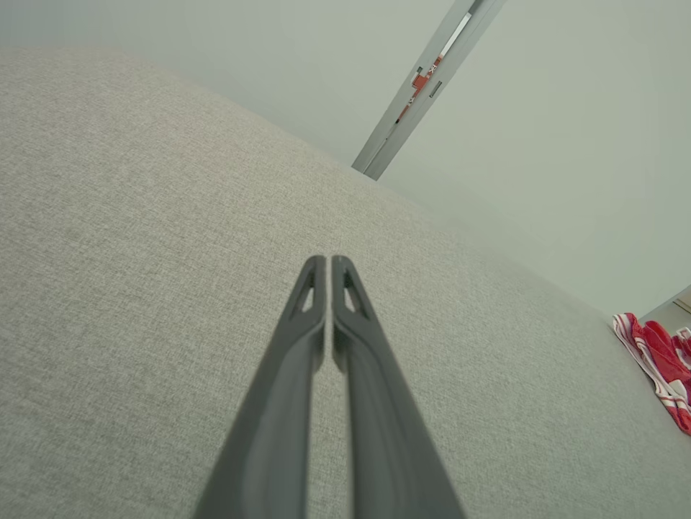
Q: which is nearer, the surface at [564, 438] or the surface at [600, 337]
A: The surface at [564, 438].
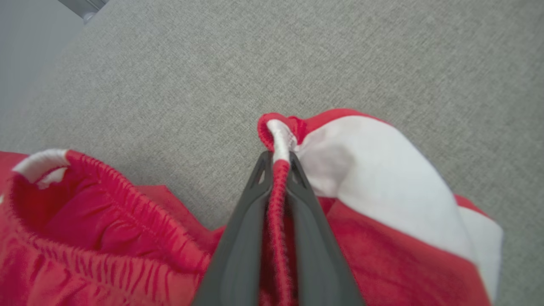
Q: which is nearer, the surface at [154, 45] or the surface at [234, 97]
A: The surface at [234, 97].
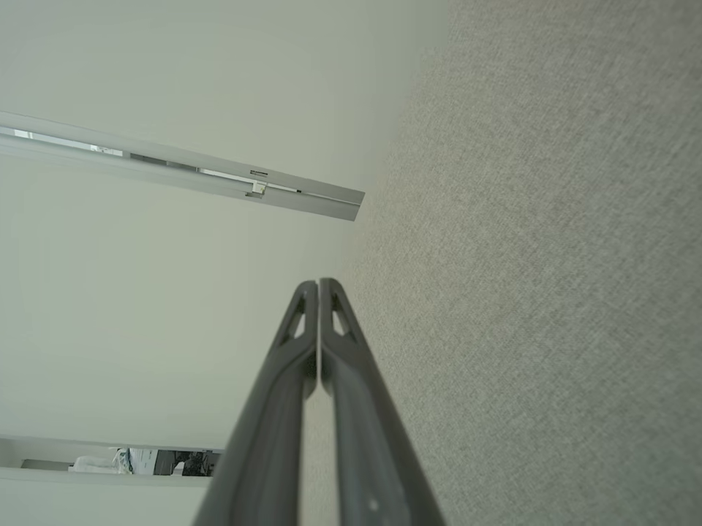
Q: which is nearer, the surface at [243, 199] or the surface at [36, 427]
A: The surface at [243, 199].
